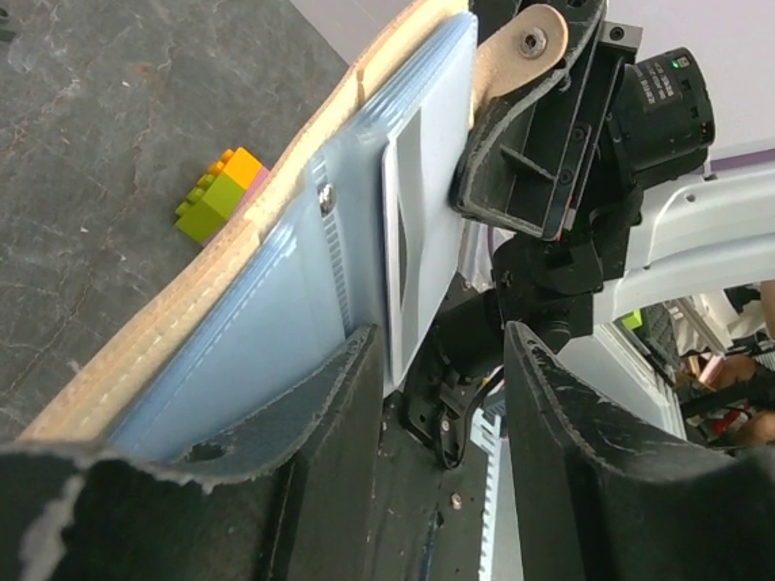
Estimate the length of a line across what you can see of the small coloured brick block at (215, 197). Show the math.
Physical size ≈ 4.3 cm
Endpoints: (187, 233), (231, 178)
Size in pixels = √((231 - 187)² + (233 - 178)²) = 70 px
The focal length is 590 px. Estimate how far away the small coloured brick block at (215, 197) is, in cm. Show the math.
Depth = focal length · physical size / size in pixels = 590 · 4.3 / 70 = 36.2 cm
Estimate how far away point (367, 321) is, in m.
0.143
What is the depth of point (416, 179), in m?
0.138
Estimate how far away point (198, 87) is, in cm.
43.3
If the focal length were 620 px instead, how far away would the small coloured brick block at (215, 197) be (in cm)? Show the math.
Depth = focal length · physical size / size in pixels = 620 · 4.3 / 70 = 38.1 cm
